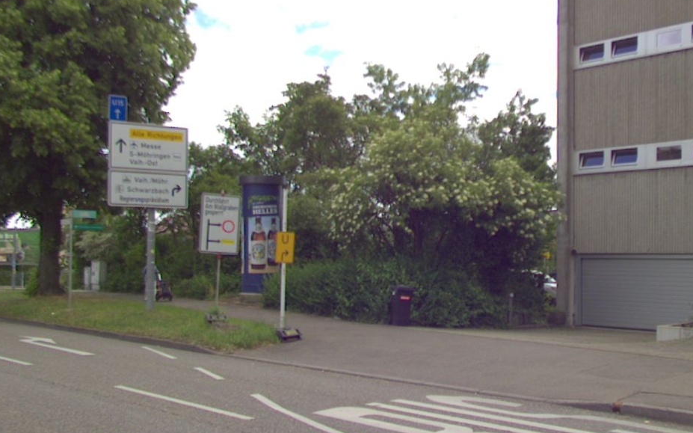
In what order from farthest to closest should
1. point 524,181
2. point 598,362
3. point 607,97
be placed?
point 607,97 → point 524,181 → point 598,362

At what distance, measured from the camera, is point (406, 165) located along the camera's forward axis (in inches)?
708

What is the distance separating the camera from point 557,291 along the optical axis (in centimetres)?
2649

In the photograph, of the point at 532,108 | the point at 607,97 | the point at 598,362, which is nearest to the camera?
the point at 598,362

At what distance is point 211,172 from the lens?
106 feet

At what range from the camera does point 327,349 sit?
14121 mm

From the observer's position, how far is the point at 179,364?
42.3ft

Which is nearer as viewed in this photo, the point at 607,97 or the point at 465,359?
the point at 465,359

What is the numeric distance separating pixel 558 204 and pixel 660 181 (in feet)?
11.2

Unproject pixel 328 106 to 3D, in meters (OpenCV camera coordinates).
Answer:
(-0.45, -2.93, 20.68)

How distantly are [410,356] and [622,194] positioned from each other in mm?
11905

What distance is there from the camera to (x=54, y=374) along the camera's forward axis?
37.1 ft

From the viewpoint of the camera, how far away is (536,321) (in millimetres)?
22610

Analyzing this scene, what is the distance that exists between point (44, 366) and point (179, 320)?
20.3 feet

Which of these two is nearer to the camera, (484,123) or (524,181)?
(524,181)

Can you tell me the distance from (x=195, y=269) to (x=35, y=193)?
7.12 m

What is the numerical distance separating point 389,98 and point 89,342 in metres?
12.3

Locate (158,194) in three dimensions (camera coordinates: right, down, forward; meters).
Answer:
(-4.89, -0.55, 20.11)

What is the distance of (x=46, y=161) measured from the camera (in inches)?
1033

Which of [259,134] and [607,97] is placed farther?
[259,134]

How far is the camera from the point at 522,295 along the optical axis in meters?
22.9

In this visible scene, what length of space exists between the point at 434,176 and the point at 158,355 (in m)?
7.79

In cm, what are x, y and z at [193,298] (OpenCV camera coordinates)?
(-571, 300, 2869)
